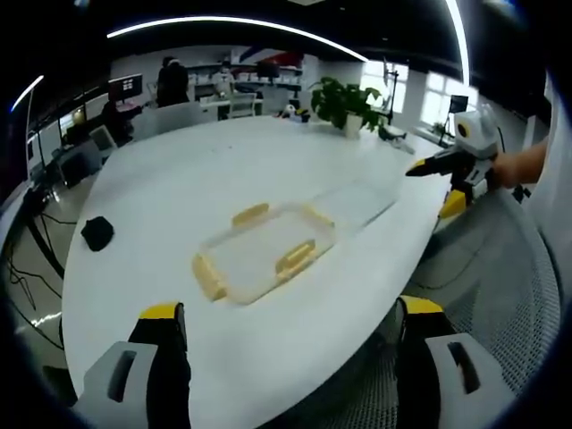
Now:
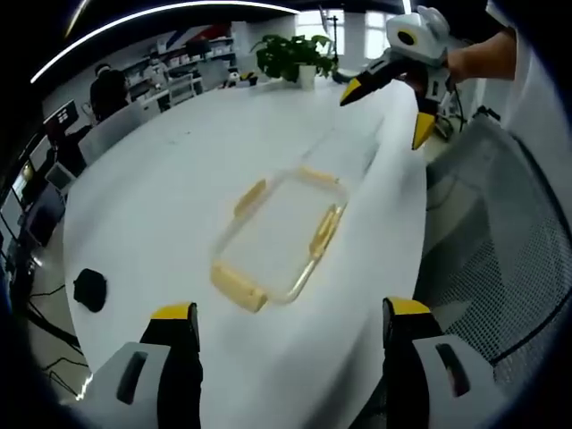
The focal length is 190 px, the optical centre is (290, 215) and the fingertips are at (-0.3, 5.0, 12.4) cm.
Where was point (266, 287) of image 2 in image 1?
[230, 286]
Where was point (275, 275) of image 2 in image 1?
[242, 280]
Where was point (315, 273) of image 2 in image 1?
[278, 290]
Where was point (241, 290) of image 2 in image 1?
[209, 280]
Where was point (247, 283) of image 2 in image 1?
[216, 276]
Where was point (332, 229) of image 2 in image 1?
[307, 261]
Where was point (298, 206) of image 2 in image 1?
[287, 235]
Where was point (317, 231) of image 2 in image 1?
[286, 256]
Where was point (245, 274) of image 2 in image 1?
[219, 270]
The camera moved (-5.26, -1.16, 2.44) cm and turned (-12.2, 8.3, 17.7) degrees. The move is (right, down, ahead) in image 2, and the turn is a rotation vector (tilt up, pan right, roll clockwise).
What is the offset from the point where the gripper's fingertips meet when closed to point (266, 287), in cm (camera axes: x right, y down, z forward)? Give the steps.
In image 1: (230, 286)
Lens distortion: small
With the camera's turn undone = (230, 286) rotated by (12.2, -8.3, -17.7) degrees = (222, 264)
Parallax in x = 222 - 266 = -44 px
Pixels from centre = 222 - 290 = -68 px
Depth = (focal length * move right - pixels from centre * move ahead) / parallax = (190 * (-5.26) - (-68) * 2.44) / (-44) = (-999.4 - (-165.92)) / (-44) = -833.48 / (-44) = 18.9 cm
Right of the camera ≈ -2.5 cm
Down from the camera ≈ 7.5 cm
Offset = (right, down, depth) - fingertips = (-2.5, 7.5, 18.9) - (-0.3, 5.0, 12.4) = (-2.2, 2.5, 6.5) cm
Would closing now pinch that exact spot? no
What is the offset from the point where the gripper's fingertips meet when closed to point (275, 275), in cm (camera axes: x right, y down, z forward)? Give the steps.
In image 1: (242, 280)
Lens distortion: small
With the camera's turn undone = (242, 280) rotated by (12.2, -8.3, -17.7) degrees = (231, 255)
Parallax in x = 231 - 275 = -44 px
Pixels from centre = 231 - 290 = -59 px
Depth = (focal length * move right - pixels from centre * move ahead) / parallax = (190 * (-5.26) - (-59) * 2.44) / (-44) = (-999.4 - (-143.96)) / (-44) = -855.44 / (-44) = 19.4 cm
Right of the camera ≈ -1.6 cm
Down from the camera ≈ 6.3 cm
Offset = (right, down, depth) - fingertips = (-1.6, 6.3, 19.4) - (-0.3, 5.0, 12.4) = (-1.3, 1.3, 7.0) cm
Would closing now pinch that exact spot? no
